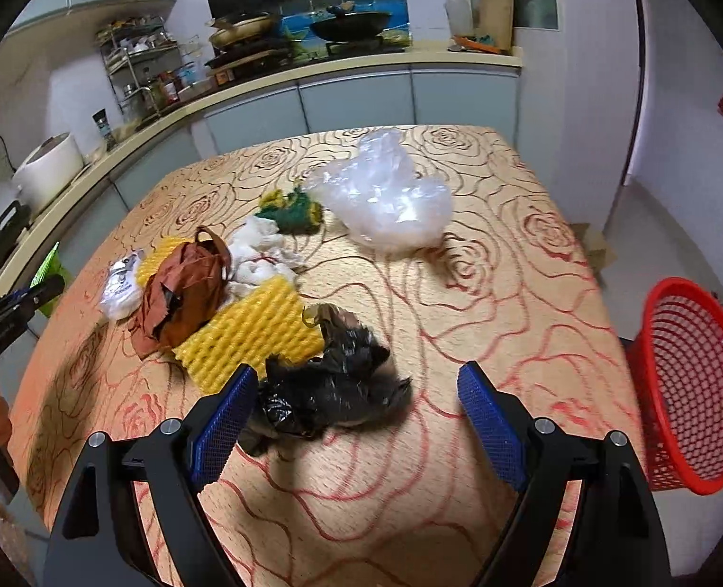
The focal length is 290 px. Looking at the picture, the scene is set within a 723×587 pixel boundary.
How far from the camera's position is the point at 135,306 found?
0.704ft

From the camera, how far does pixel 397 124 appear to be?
2.833 feet

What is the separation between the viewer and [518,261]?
0.193 m

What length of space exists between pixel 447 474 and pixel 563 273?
0.162 metres

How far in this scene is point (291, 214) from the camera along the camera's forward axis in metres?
0.241

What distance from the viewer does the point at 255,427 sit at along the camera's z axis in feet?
0.396

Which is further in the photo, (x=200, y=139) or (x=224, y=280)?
(x=200, y=139)

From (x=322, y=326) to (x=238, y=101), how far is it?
1.005 meters

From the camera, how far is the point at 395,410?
14.1 centimetres

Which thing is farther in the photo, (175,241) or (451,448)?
(175,241)

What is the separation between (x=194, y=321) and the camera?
13.9 centimetres

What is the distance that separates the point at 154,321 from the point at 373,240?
148 millimetres

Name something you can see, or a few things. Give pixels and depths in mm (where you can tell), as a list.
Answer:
- red mesh basket (683,392)
- brown paper bag (181,293): 130 mm
- green-yellow scrap (292,208): 244 mm
- white wipes pack (122,291): 207 mm
- clear plastic bag (384,198)
- crumpled black plastic bag (332,383): 125 mm

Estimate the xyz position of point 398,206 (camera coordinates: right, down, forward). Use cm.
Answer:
(2.4, -5.5, 18.0)

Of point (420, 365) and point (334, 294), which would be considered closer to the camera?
point (420, 365)

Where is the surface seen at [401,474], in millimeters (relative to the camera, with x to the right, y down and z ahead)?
(19, 86, 118)

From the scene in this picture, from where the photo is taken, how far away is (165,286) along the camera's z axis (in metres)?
0.130

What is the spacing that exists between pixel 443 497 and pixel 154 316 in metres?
0.174
